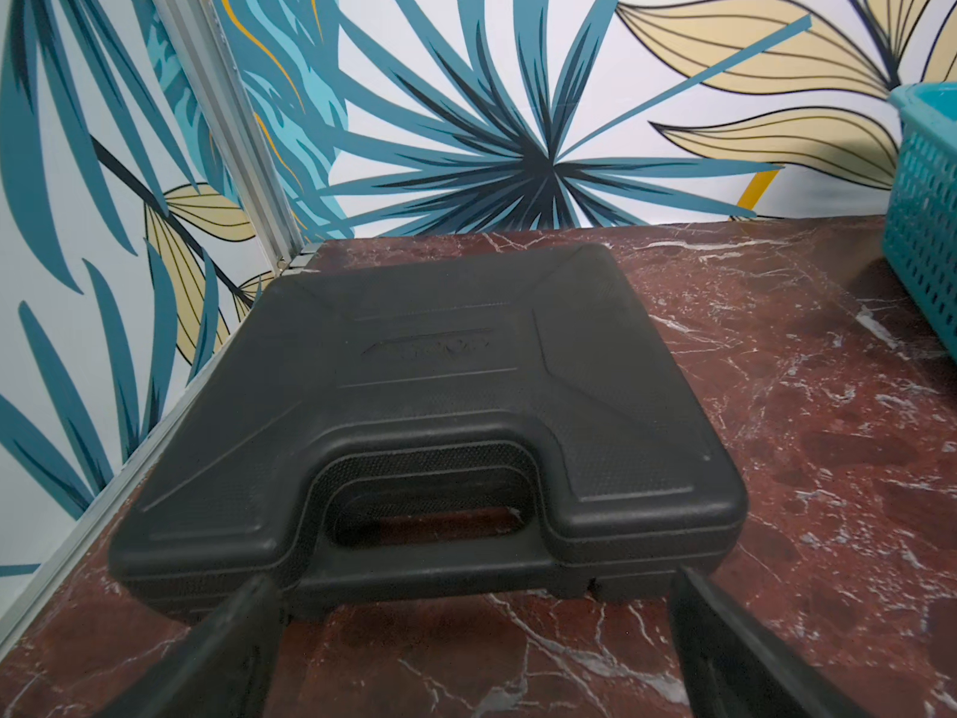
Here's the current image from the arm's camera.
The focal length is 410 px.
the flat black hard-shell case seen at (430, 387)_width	22.4 cm.
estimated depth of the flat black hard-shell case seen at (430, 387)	18.1 cm.
